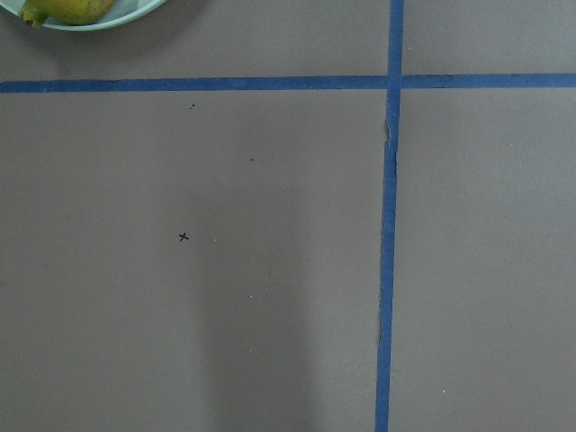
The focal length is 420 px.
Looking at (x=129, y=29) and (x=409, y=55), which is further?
(x=129, y=29)

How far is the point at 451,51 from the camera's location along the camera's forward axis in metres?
0.315

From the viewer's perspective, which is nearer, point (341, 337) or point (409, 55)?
point (409, 55)

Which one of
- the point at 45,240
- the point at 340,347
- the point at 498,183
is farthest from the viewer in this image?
the point at 45,240

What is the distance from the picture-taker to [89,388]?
36.7 cm

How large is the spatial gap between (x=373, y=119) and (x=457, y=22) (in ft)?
0.310

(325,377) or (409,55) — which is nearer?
(409,55)

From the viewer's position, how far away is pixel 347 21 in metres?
0.322

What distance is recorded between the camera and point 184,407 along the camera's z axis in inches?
14.10

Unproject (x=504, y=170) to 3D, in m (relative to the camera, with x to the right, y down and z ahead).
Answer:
(0.164, -0.034, 0.316)

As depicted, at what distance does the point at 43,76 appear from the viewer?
1.158 ft

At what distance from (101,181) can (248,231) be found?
134mm

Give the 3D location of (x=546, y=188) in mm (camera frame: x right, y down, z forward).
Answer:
(194, -20, 314)

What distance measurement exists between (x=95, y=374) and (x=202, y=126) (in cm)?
23.7

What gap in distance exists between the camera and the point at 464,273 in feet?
1.064

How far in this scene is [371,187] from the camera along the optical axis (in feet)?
1.076

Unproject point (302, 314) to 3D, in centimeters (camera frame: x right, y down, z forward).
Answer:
(1.1, 8.2, 34.1)

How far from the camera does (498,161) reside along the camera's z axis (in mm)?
316

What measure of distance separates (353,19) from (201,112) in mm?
140

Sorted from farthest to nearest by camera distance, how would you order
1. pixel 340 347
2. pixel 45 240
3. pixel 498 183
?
1. pixel 45 240
2. pixel 340 347
3. pixel 498 183

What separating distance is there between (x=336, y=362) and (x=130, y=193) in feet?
0.726

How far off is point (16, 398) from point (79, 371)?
0.069 metres

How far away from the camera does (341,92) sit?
32.6 centimetres
